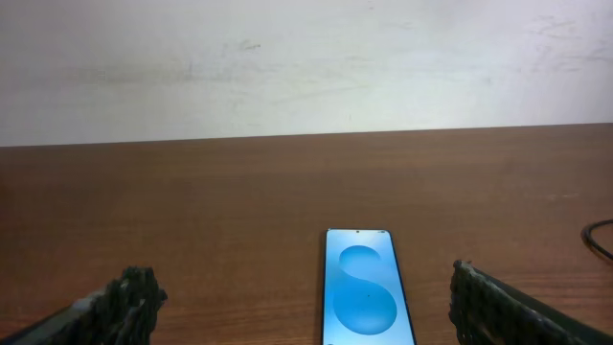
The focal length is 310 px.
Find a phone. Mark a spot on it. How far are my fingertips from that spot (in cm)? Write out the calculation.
Where the fingertips would meet: at (304, 283), depth: about 9.5 cm
Phone: at (367, 319), depth: about 26.4 cm
Forward = object depth - fingertip depth = 26.4 - 9.5 = 16.9 cm
Right of the fingertips: about 5.2 cm
Down from the fingertips: about 9.1 cm
Straight-line distance = sqrt(forward^2 + right^2 + down^2) = sqrt(16.9^2 + 5.2^2 + 9.1^2) = 19.9 cm
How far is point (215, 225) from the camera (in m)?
0.385
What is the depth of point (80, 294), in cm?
29.9
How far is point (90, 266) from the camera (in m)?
0.329
